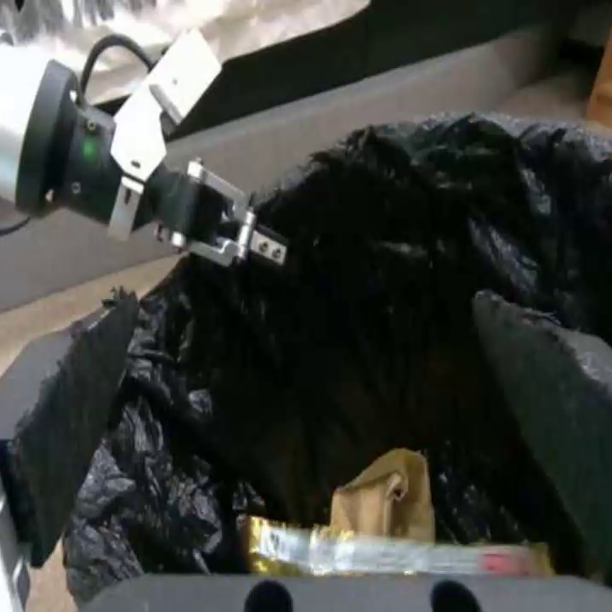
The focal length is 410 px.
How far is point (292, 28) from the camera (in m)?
0.695
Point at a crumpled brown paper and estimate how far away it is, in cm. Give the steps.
Location: (383, 496)
Endpoints: (339, 486), (431, 497)
Apparent span = sqrt((431 - 339)^2 + (497 - 486)^2) = 93 px
Real span ≈ 7.9 cm
Distance = focal length * real span / apparent span = 410 * 7.9 / 93 = 34.8 cm
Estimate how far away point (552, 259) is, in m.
0.227
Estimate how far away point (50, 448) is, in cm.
8.2
